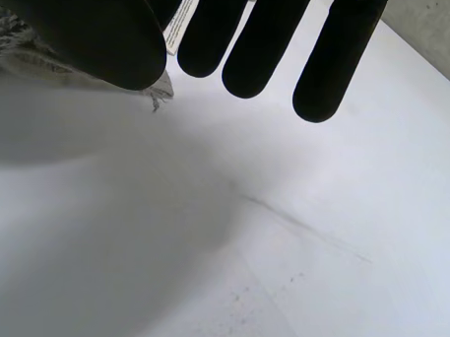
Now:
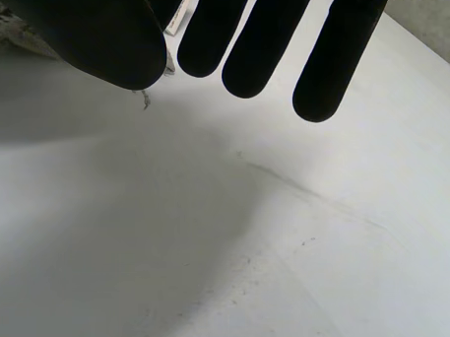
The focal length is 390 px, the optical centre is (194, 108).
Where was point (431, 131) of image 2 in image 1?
[427, 157]
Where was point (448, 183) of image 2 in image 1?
[440, 213]
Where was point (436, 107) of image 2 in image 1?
[434, 131]
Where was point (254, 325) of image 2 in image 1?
out of view
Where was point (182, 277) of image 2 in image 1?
[171, 315]
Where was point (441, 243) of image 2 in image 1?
[428, 277]
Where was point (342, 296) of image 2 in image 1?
[326, 333]
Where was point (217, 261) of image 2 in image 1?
[206, 298]
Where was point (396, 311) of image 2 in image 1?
out of view
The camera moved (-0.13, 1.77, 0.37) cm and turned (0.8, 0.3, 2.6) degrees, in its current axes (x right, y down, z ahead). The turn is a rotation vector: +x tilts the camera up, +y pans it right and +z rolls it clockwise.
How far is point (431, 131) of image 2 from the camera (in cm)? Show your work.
In image 1: (427, 157)
Lens distortion: small
Without the rotation = (427, 157) rotated by (-0.8, -0.3, -2.6) degrees = (427, 152)
Parallax in y = 152 - 131 = 21 px
Pixels from centre = 152 - 108 = 44 px
Depth = (focal length · move down - pixels from centre · move ahead) / parallax = (390 · 1.77 - 44 · 0.37) / 21 = (690.3 - 16.28) / 21 = 674.02 / 21 = 32.1 cm
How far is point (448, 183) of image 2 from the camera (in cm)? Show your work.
In image 1: (440, 213)
Lens distortion: small
Without the rotation = (440, 213) rotated by (-0.8, -0.3, -2.6) degrees = (443, 207)
Parallax in y = 207 - 183 = 24 px
Pixels from centre = 207 - 108 = 99 px
Depth = (focal length · move down - pixels from centre · move ahead) / parallax = (390 · 1.77 - 99 · 0.37) / 24 = (690.3 - 36.63) / 24 = 653.67 / 24 = 27.2 cm
